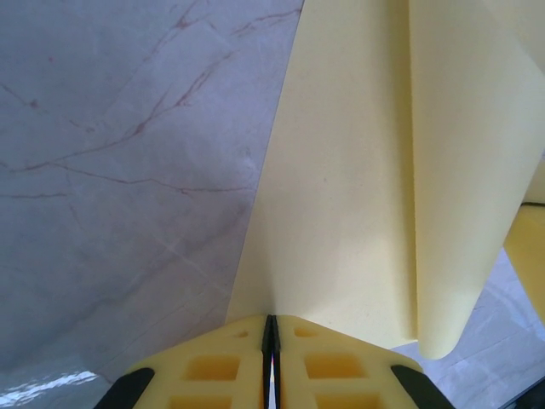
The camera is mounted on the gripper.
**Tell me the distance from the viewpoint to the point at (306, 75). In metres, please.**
I'd estimate 0.07 metres.

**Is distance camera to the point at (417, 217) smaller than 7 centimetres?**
No

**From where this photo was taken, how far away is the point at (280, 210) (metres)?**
0.08 metres, roughly.

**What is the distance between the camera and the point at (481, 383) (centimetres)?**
That's 21 centimetres.

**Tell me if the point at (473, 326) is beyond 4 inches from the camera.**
Yes

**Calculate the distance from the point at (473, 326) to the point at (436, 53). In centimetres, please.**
About 15 centimetres apart.

